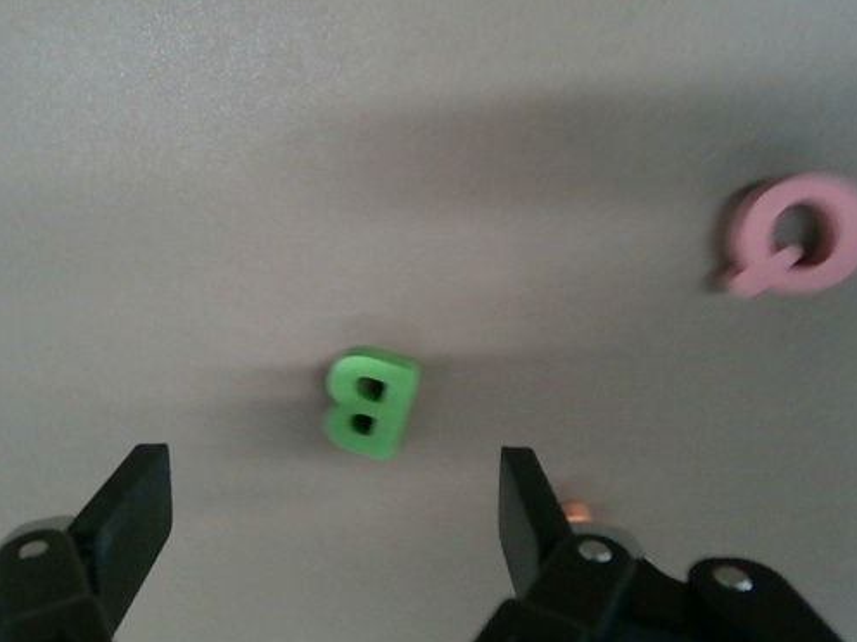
Which side would I find the pink letter near (768,266) on relative to my fingers, left or right?
=> right
wrist camera: gripper needs up or down to point at the pink letter near (768,266)?
=> up
Give the depth of the pink letter near (768,266) relative to the camera. Give it in centimeters. Digits only.
=> 18.2
